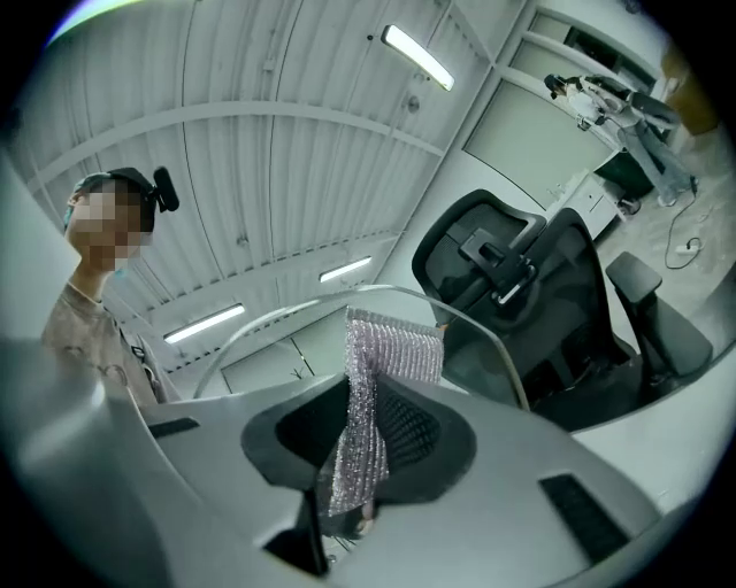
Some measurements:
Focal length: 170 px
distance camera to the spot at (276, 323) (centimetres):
360.3
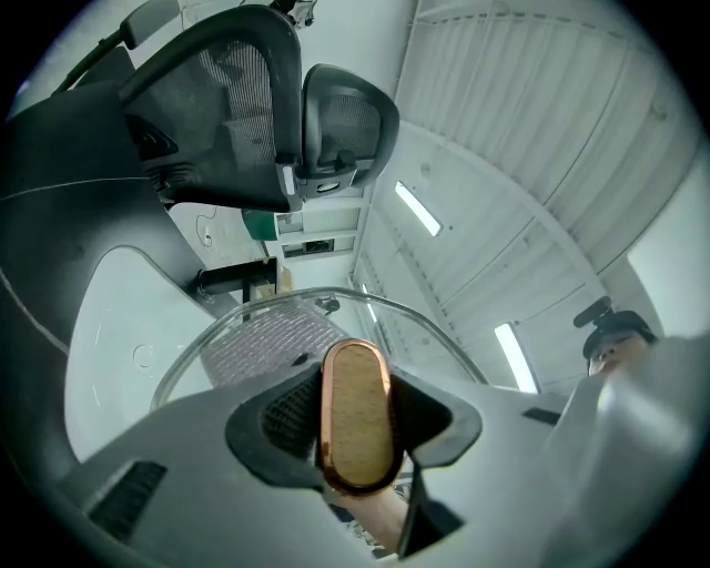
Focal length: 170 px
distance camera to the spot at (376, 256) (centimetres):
436.3
